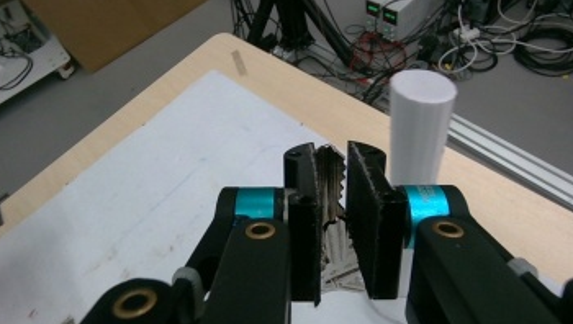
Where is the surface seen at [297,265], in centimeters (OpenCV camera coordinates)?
(0.2, 2.3, 7.9)

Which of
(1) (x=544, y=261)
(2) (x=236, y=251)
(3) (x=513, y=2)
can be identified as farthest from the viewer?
(3) (x=513, y=2)

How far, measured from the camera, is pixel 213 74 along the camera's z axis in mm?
546

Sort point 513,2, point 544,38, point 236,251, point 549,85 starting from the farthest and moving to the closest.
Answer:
1. point 513,2
2. point 544,38
3. point 549,85
4. point 236,251

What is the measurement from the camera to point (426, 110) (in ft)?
0.366

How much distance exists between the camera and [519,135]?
1116 millimetres

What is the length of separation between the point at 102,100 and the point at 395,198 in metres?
1.846

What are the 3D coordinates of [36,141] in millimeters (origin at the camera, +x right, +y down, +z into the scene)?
(-1123, -92, 1616)

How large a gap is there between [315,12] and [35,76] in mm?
1392

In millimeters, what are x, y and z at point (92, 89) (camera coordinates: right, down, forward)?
(-941, -354, 1739)

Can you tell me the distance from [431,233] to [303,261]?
2.8 cm

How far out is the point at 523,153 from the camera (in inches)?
41.96

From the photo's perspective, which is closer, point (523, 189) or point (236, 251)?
point (236, 251)

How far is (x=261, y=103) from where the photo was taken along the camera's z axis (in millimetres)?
487

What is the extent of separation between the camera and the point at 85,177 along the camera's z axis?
1.596 ft

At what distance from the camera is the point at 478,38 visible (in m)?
1.326

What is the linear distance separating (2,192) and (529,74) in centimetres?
209.1

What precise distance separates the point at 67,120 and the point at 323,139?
1.620 meters

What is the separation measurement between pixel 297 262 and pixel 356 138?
37.0 cm

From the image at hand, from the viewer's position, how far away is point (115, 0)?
164.8 cm

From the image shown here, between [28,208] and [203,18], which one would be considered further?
[203,18]

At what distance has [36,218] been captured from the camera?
46.6 cm

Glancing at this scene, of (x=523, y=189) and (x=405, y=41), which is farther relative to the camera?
(x=405, y=41)
